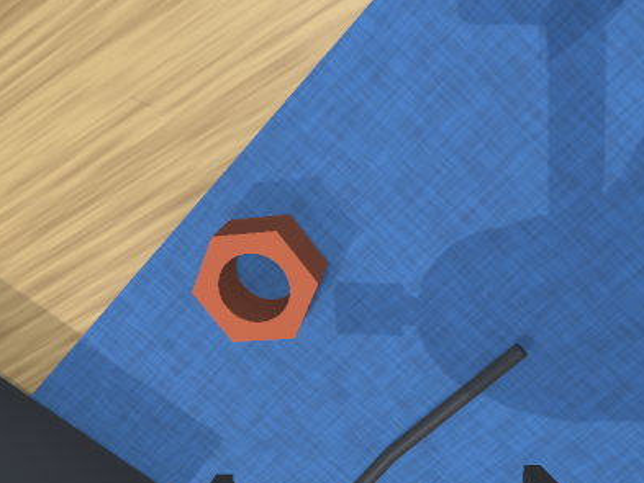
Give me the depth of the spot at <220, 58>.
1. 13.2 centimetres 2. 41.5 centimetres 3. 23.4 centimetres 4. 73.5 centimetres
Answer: 3
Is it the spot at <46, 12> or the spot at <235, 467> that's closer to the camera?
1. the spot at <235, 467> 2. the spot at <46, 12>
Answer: 2
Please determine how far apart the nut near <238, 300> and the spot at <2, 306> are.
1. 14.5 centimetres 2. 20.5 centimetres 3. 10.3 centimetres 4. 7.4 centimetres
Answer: 3
